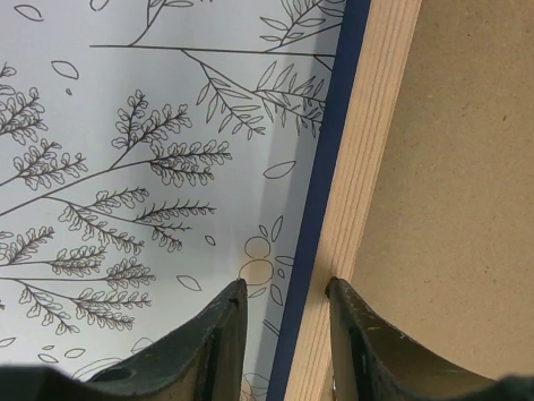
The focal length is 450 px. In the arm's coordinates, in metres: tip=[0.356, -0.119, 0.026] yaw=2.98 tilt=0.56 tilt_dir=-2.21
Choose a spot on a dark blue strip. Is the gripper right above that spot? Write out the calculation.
Dark blue strip: at (329, 134)
Going straight down, the gripper lands at: (274, 271)
Offset right in the picture ≈ 0.016 m
Offset up in the picture ≈ 0.051 m
Picture right, in the arm's axes = (cos(yaw), sin(yaw)) = (cos(2.98), sin(2.98)) = (-0.987, 0.161)
Picture up, in the arm's axes = (-sin(yaw), cos(yaw)) = (-0.161, -0.987)
Move = offset right × picture right + offset up × picture up = 0.016 × (-0.987, 0.161) + 0.051 × (-0.161, -0.987) = (-0.024, -0.048) m
New position = tip + move = (0.356, -0.119) + (-0.024, -0.048) = (0.332, -0.167) m
Length of the move = √((-0.024)² + (-0.048)²) = 0.054 m
Lined up (within 0.02 m)? 0.054 ≥ 0.02, so no
